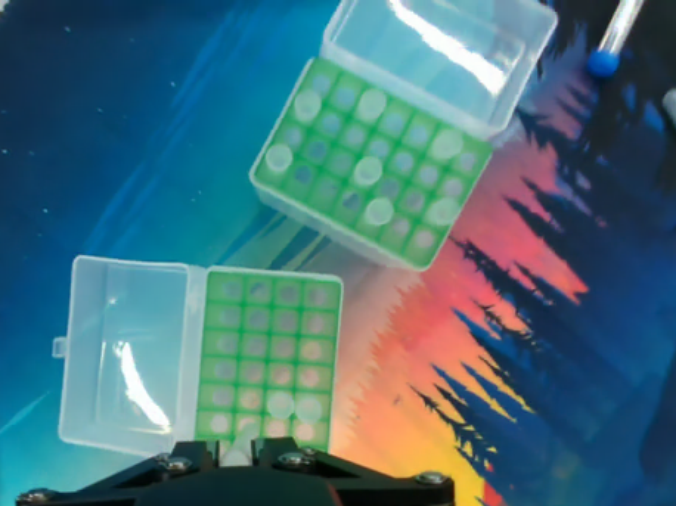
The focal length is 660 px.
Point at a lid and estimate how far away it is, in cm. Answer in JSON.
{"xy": [129, 347], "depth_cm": 54.7}
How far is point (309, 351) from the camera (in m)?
0.41
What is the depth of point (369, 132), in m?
0.41
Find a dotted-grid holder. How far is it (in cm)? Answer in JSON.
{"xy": [375, 167], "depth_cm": 39.7}
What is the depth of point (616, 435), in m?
0.54
